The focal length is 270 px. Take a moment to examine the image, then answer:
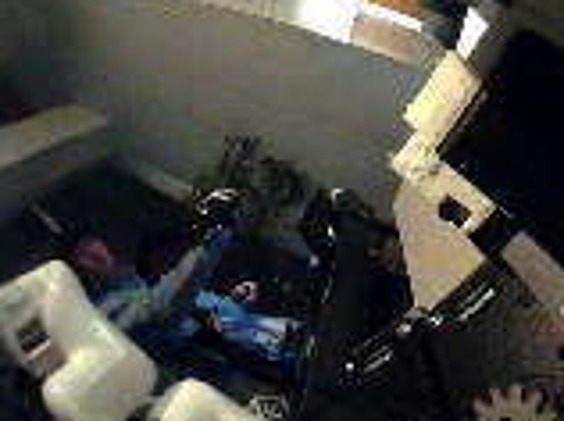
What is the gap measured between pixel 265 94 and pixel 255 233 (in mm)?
1358

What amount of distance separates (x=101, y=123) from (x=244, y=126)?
5.873ft

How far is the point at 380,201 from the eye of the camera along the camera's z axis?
2.07 metres

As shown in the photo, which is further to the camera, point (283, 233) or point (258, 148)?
point (283, 233)

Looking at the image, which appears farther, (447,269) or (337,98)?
(337,98)

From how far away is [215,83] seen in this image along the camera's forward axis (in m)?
1.96

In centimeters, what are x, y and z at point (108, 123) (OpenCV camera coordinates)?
(-195.0, -86.3, 267.5)

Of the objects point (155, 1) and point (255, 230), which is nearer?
point (155, 1)

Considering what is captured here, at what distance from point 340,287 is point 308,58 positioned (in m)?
1.53

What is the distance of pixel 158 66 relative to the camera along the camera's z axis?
2.05 m

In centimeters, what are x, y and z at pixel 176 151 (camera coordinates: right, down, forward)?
(-101.9, -52.7, 251.4)

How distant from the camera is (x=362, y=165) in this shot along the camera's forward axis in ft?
6.39

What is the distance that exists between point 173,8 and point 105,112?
4.910 feet

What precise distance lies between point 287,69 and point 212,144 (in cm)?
96.0

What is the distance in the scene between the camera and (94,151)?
266.9 centimetres

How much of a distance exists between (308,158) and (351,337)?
1.67 metres

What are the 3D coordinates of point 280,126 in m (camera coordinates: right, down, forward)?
(-0.025, -0.625, 1.982)

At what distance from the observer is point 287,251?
2635 mm

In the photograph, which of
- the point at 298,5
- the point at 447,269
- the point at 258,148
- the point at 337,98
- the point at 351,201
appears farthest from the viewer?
the point at 298,5

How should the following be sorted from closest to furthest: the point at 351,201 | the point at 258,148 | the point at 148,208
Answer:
1. the point at 351,201
2. the point at 258,148
3. the point at 148,208

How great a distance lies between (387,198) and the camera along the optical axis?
203.4cm

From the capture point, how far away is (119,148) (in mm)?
2838

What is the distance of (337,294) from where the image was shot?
625 mm
